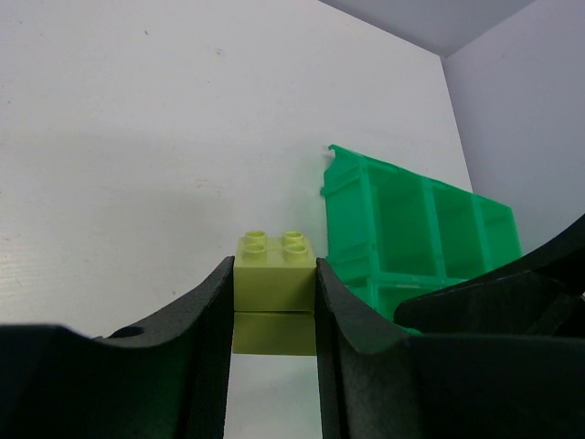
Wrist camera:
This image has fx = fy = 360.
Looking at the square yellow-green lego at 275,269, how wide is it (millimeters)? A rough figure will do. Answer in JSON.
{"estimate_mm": 30}
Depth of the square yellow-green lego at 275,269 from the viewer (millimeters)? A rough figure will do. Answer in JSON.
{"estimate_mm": 131}
